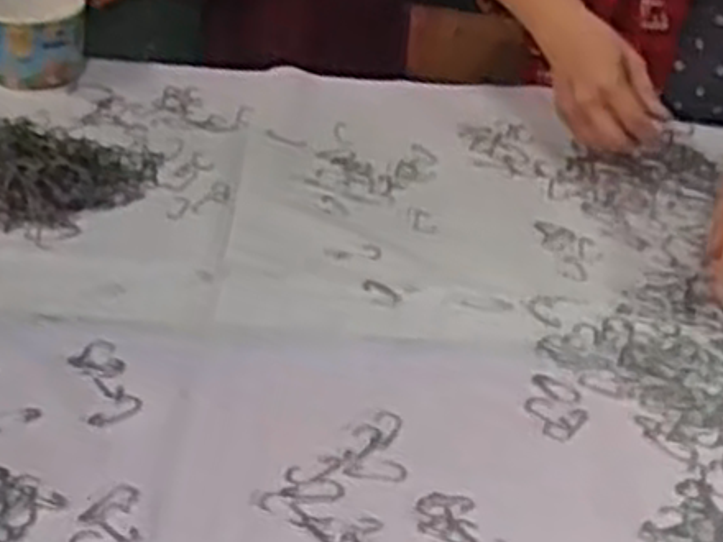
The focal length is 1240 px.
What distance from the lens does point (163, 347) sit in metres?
0.81

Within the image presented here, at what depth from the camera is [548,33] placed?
105.1 centimetres

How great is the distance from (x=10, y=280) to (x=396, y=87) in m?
0.48

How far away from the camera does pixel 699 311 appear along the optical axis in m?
0.89

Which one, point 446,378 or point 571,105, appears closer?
point 446,378

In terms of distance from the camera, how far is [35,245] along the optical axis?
925 millimetres

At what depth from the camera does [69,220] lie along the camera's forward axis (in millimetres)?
946

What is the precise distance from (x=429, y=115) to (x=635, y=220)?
0.24m

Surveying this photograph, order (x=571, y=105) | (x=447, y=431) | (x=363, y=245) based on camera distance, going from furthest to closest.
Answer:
(x=571, y=105)
(x=363, y=245)
(x=447, y=431)

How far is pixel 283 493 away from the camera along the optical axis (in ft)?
2.27

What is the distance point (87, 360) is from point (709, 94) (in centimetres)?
63.1

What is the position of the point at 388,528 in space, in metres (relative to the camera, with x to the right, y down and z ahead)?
(0.015, 0.142, 0.675)

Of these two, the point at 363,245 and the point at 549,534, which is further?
the point at 363,245

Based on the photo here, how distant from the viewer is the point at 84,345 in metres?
0.80

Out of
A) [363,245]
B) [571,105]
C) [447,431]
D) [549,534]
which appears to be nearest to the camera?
[549,534]

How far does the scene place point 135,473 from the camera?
699mm

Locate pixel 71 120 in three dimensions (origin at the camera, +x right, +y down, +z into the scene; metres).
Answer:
(-0.250, -0.128, 1.093)

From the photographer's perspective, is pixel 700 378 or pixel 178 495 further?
pixel 700 378

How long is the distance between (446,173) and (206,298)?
287 millimetres

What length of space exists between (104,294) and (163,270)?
0.06 m

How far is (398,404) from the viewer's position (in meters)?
0.78

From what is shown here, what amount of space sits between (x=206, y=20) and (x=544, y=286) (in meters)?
0.68

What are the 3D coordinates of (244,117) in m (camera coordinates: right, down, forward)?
(-0.104, -0.135, 1.121)
